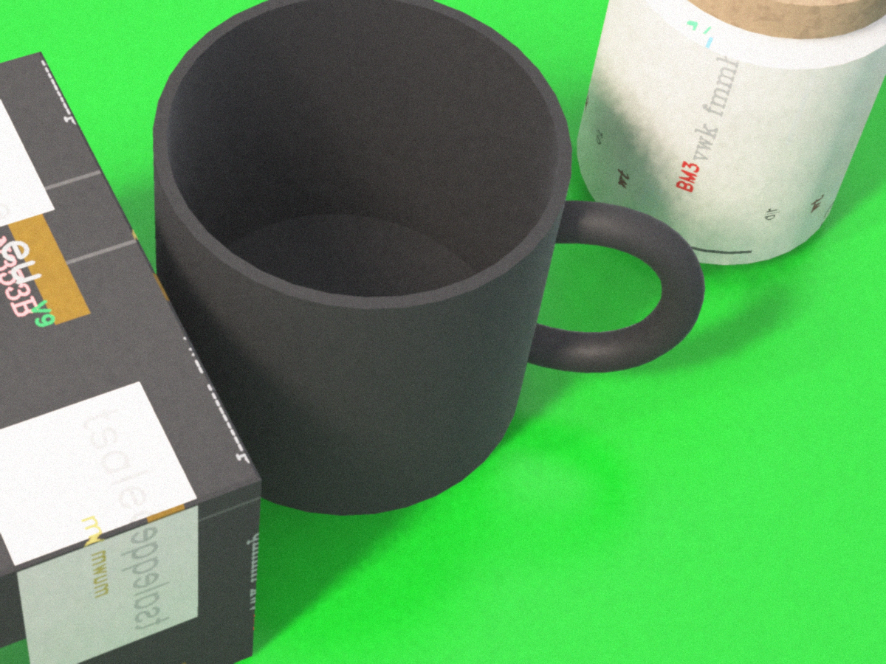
How much distance separates the camera from the mug @ (373, 207), in mm? Roughly is fine.

Looks like 534 mm.

From where the camera stands, is pixel (587, 62) or pixel (407, 405) closer?

Pixel (407, 405), I think.

depth from camera for pixel (272, 200)
(in mm) Roughly is fine.

Close to 525 mm.

Distance from the mug @ (373, 207) to pixel (587, 62), in mm? Roughly is fine.

Estimated: 88 mm.

Pixel (849, 629) is how far from the camera, in mm? Roughly is fine.

Roughly 485 mm.

How far apart are pixel (407, 405) and pixel (631, 388) in real space, point to point, in mm? Roughly is fine.

Roughly 86 mm.

Find the depth of pixel (483, 257). (in mm) Roughly is fine.

That's 523 mm.

From where this photo was taken, how far away is pixel (644, 359), in mm? Roughly is fine.

Estimated at 489 mm.

